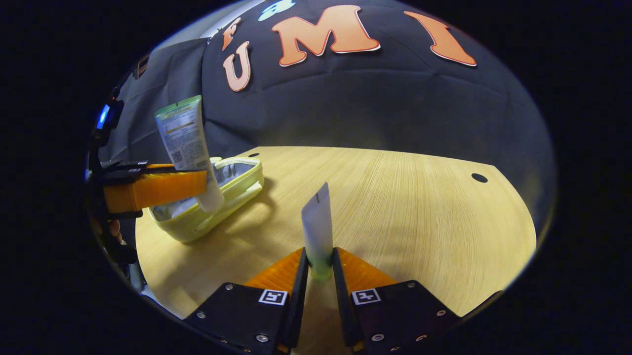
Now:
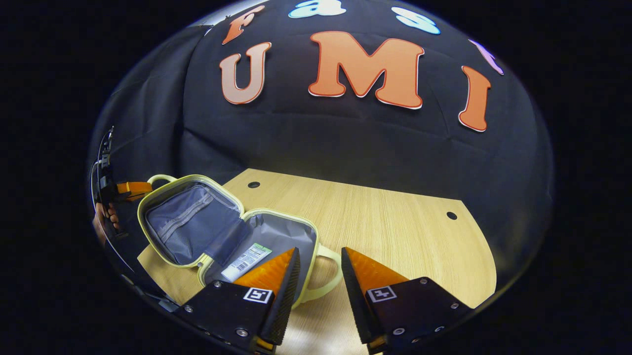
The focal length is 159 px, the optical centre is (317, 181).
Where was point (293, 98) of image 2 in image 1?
[272, 74]
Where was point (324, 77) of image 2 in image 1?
[287, 51]
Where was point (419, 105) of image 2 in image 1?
[378, 46]
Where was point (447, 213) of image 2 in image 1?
[472, 174]
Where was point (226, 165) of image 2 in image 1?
[240, 146]
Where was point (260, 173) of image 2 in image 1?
[265, 148]
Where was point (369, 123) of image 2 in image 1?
[337, 75]
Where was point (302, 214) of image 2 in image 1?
[278, 171]
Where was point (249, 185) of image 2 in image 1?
[250, 157]
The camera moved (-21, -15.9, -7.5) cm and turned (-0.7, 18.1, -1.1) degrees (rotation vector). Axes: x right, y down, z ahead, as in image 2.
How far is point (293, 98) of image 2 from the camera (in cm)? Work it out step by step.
Same point in image 1: (272, 74)
Lens distortion: too large to triangulate
Depth ≈ 44.4 cm
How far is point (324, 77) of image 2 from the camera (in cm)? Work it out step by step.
Same point in image 1: (287, 51)
Lens distortion: too large to triangulate
Depth ≈ 37.3 cm
